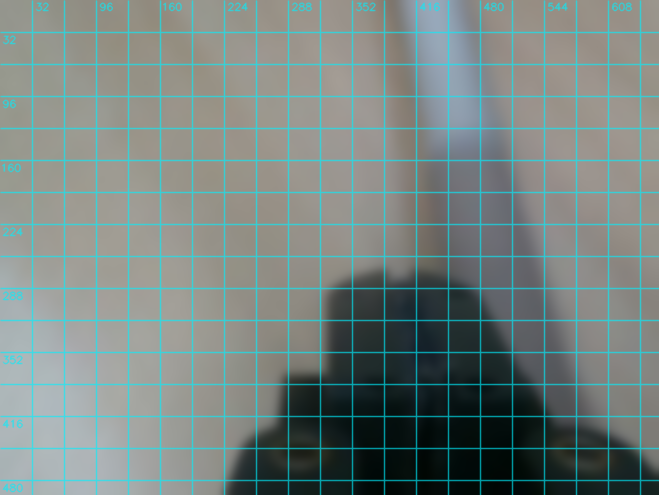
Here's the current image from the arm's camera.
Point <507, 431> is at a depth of 0.075 m.
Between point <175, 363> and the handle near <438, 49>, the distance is 0.090 m.
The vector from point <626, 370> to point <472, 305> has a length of 0.050 m.
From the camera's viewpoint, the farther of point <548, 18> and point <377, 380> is point <548, 18>.
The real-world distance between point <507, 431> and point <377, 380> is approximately 0.015 m.
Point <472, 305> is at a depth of 0.095 m.
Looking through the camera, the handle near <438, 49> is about 0.168 m away.
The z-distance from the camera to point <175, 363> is 0.133 m.
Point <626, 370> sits 0.129 m from the camera.
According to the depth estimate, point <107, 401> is 0.129 m from the camera.
